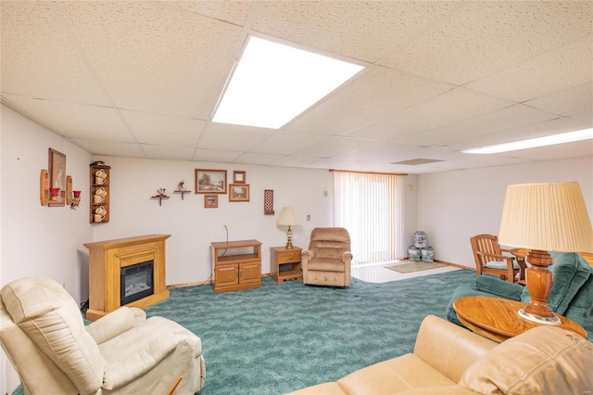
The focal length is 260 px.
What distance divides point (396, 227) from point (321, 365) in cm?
493

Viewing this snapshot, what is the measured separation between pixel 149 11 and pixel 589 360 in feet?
6.15

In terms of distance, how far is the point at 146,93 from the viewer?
1664 millimetres

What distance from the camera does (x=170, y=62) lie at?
51.1 inches

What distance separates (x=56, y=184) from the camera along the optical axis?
2609 millimetres

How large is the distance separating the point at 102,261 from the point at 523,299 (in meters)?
4.52

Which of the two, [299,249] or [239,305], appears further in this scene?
[299,249]

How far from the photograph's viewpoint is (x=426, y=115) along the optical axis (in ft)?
6.94

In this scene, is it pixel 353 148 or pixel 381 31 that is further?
pixel 353 148

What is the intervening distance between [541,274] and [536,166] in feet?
14.1

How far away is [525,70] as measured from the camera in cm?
136

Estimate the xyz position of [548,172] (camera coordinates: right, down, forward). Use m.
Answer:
(4.42, -0.45, 4.53)

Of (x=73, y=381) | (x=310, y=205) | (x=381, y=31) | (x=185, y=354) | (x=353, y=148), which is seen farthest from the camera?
(x=310, y=205)

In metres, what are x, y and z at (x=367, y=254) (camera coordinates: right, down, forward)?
(1.71, 1.37, 6.21)

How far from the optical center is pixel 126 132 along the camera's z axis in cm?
259

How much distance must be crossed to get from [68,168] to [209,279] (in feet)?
8.90

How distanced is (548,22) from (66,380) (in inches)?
107

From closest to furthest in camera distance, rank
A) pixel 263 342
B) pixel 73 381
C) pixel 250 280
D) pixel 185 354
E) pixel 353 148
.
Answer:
pixel 73 381
pixel 185 354
pixel 263 342
pixel 353 148
pixel 250 280

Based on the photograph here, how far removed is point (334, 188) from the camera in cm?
579

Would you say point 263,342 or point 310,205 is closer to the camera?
point 263,342

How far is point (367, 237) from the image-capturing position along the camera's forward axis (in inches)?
245

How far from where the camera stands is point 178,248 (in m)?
4.50

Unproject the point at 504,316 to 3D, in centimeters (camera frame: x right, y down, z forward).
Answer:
(133, 76, 164)
